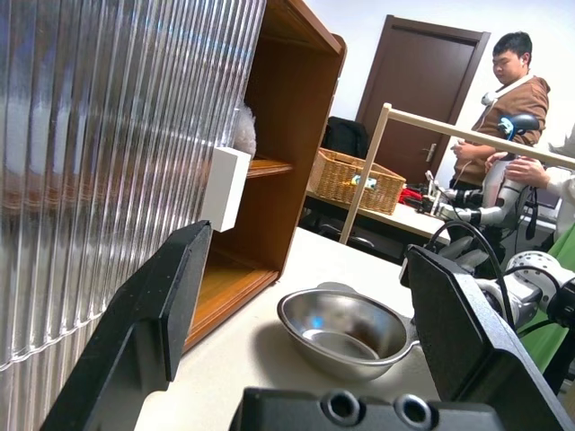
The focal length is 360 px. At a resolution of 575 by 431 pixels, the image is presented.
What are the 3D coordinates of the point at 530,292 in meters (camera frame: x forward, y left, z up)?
(0.413, -0.287, -0.090)

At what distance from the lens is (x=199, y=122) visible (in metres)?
0.23

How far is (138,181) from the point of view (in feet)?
0.66

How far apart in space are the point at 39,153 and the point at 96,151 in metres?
0.03

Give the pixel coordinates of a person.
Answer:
[503,99]

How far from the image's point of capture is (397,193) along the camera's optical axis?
46.92 inches

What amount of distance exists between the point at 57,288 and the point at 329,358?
0.27m

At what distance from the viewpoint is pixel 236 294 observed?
0.44 meters

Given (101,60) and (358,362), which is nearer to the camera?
(101,60)

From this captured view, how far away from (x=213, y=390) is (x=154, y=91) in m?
0.26

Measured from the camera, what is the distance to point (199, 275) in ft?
0.34

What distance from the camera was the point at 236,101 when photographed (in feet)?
0.88

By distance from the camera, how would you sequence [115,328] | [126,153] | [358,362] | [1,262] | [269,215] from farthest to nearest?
[269,215], [358,362], [126,153], [1,262], [115,328]

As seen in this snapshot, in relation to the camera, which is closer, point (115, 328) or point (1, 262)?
point (115, 328)

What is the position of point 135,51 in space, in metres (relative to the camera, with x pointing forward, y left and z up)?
(0.169, 0.073, 0.080)

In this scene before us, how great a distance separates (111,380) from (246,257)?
0.48 metres

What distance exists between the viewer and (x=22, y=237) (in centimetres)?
15.0

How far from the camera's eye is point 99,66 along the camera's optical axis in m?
0.15
